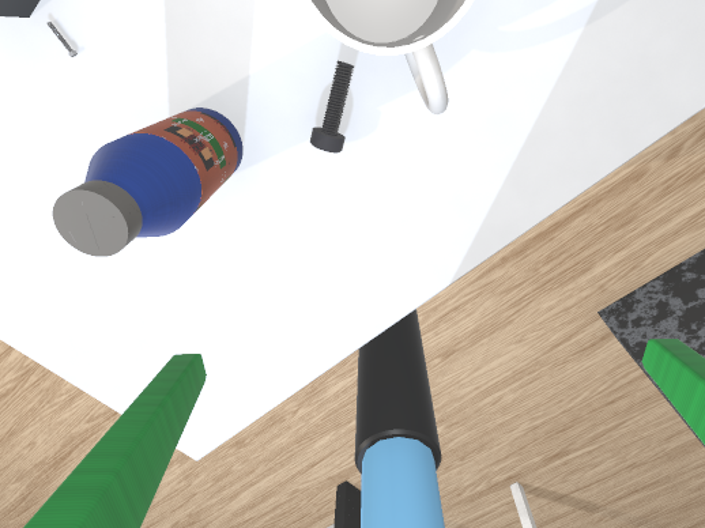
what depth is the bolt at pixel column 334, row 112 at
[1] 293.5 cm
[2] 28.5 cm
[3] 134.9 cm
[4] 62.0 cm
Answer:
[2] 28.5 cm
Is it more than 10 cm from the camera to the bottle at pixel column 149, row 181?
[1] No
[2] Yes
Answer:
[2] Yes
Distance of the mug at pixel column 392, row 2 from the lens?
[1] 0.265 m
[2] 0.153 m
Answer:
[1] 0.265 m
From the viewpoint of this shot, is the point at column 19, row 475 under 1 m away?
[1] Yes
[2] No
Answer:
[2] No
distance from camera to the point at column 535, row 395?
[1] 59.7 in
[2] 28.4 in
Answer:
[1] 59.7 in
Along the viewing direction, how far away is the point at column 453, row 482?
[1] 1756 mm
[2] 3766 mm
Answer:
[1] 1756 mm
